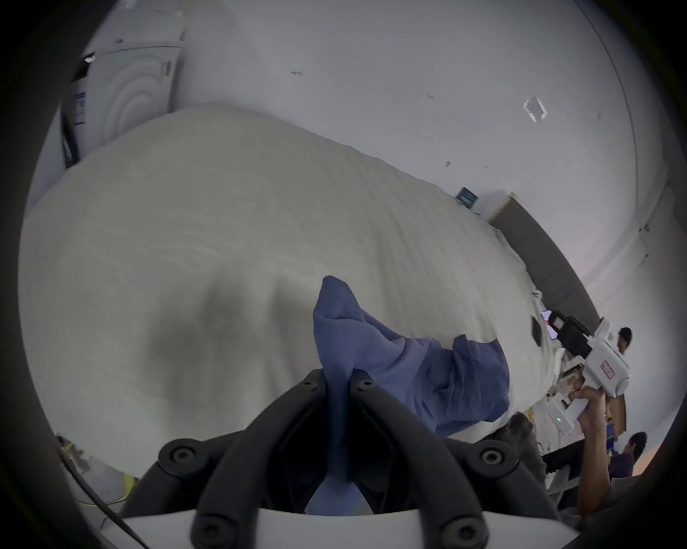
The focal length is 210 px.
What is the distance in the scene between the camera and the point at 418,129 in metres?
0.936

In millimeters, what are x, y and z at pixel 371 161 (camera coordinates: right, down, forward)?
(128, -518, 869)

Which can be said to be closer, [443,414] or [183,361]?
[183,361]

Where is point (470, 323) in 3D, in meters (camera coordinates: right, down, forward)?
(0.290, 0.111, 0.417)

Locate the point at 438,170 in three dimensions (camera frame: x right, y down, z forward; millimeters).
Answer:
(595, -650, 1131)

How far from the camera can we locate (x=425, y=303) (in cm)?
38.1

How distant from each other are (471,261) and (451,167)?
82.3 centimetres

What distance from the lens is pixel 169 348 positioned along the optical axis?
15.6 centimetres

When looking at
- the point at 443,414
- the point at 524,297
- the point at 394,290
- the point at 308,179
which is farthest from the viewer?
the point at 524,297

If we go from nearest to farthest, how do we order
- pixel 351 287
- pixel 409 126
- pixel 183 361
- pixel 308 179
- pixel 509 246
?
pixel 183 361
pixel 351 287
pixel 308 179
pixel 409 126
pixel 509 246

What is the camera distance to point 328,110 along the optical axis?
33.04 inches

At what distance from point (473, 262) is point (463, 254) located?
0.055m

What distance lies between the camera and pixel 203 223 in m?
0.264

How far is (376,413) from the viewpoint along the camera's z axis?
0.221ft

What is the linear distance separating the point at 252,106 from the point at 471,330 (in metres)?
1.255

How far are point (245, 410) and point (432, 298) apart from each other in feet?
1.237

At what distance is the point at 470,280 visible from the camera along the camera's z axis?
1.791 ft

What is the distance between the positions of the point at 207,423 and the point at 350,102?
1.211 metres

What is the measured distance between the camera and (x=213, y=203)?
29.6 centimetres

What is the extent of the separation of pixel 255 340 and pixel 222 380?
0.188 ft

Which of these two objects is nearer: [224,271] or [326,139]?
[224,271]

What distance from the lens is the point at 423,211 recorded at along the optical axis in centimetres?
70.8

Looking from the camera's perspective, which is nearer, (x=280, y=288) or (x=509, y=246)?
(x=280, y=288)
